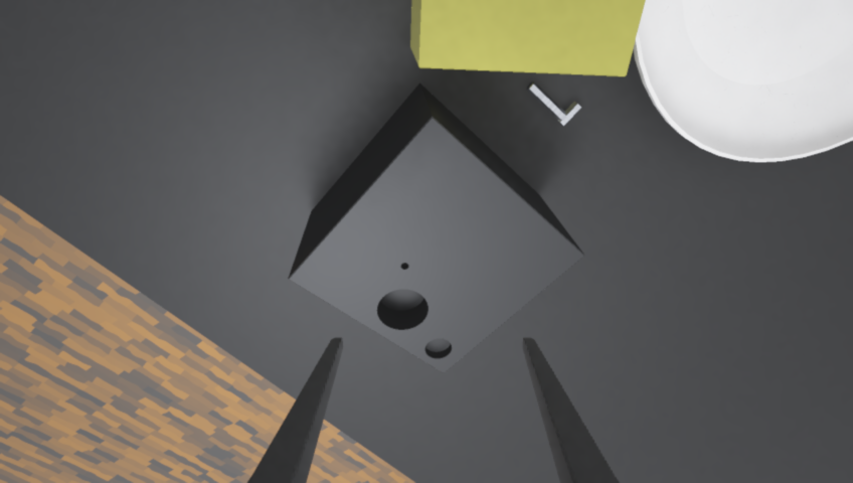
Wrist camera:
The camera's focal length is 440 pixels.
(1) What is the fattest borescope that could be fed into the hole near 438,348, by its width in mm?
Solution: 15 millimetres
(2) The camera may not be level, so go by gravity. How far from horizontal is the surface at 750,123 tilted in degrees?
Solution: 24 deg
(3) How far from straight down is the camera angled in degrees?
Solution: 30 deg
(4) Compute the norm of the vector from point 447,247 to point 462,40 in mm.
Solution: 92 millimetres
